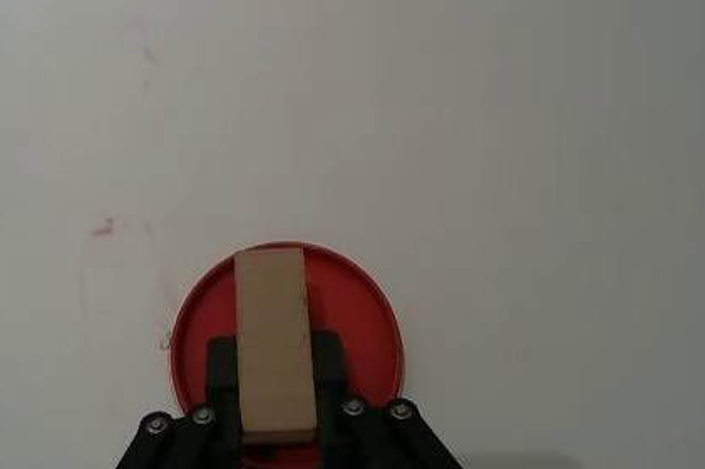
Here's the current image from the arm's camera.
The stamp is roughly 1.8 cm across.
The bare white table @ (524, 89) appears at a camera distance of 24.1 cm.
The stamp lies at roughly 16.9 cm from the camera.
